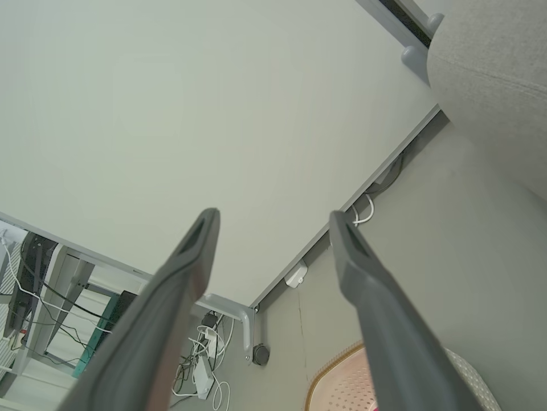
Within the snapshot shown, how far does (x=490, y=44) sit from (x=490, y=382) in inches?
18.69

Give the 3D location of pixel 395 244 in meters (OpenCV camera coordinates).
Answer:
(0.310, 0.098, 0.704)

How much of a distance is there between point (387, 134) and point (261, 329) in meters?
0.829

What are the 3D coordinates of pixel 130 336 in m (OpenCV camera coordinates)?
(-0.031, 0.029, 0.061)

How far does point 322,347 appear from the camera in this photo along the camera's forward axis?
75.4cm

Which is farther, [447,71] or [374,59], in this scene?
[374,59]

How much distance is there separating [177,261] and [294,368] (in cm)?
87.0

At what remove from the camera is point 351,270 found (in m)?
0.079

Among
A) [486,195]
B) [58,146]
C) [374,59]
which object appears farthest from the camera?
[58,146]

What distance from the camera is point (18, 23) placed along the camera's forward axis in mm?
546

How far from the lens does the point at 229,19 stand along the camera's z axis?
0.570 metres

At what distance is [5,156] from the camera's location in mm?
698

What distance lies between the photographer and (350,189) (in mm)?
812

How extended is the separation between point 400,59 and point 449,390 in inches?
29.08

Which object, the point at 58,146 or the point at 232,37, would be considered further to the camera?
the point at 58,146

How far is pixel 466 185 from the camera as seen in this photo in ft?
1.995

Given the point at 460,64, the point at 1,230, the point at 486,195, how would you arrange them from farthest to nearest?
the point at 1,230 > the point at 486,195 > the point at 460,64

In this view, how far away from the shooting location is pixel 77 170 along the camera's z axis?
2.402 feet

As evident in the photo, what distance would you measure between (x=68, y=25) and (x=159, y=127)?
0.265m

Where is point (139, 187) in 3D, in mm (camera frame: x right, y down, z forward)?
(-372, -50, 768)

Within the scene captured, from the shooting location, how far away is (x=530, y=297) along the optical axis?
0.418 metres

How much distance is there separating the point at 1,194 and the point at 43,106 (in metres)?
0.319

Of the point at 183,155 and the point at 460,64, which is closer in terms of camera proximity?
the point at 460,64
